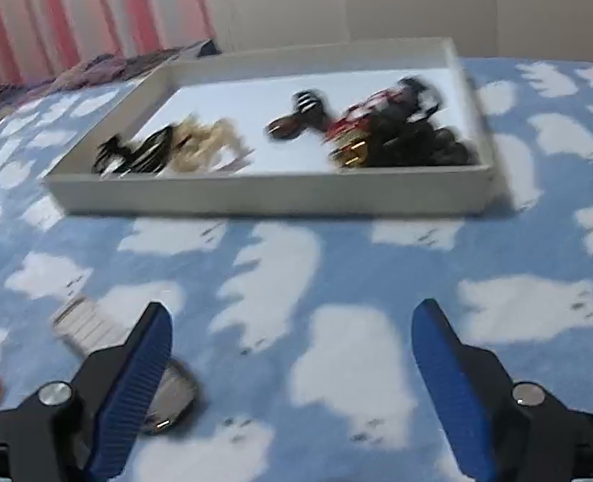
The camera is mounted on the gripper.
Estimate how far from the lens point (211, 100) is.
45.1 centimeters
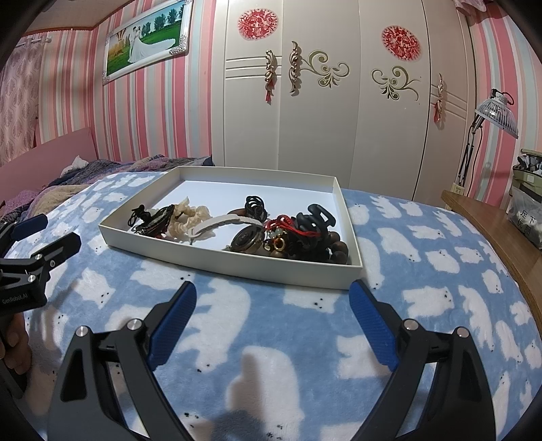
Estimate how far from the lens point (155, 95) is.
154.6 centimeters
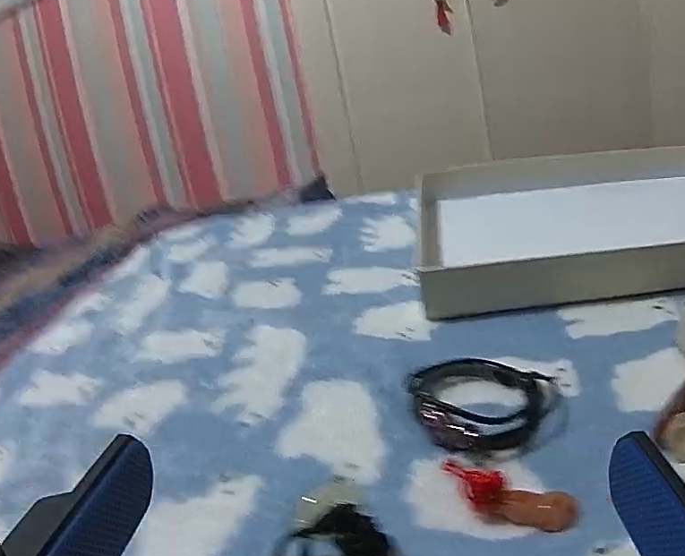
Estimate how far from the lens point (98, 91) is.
197.8 centimeters
